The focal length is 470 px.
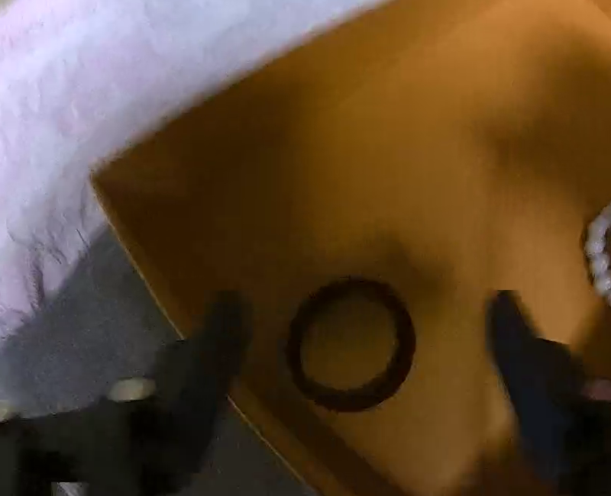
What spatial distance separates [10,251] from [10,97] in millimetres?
105

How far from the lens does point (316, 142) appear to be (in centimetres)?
20.8

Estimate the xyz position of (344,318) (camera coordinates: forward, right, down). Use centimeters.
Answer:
(17.9, 1.4, 2.7)

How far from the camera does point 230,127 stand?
173mm

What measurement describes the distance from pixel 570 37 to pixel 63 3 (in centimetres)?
34.0

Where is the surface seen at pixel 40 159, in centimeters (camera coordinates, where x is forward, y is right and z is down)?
(21.3, -13.9, -4.0)

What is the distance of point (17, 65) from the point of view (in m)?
0.236

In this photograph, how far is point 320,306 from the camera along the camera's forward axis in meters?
0.180

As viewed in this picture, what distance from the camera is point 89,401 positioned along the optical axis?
17.1 cm

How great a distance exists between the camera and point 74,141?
215 millimetres

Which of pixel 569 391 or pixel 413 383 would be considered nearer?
pixel 569 391

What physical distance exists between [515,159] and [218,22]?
0.605 feet

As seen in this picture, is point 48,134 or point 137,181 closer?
point 137,181

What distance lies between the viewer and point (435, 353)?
0.175m

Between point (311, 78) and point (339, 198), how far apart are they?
0.169 feet

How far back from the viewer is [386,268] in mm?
187

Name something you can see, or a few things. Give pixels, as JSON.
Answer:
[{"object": "dark bangle", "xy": [352, 344]}]

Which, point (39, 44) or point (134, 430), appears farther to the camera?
point (39, 44)
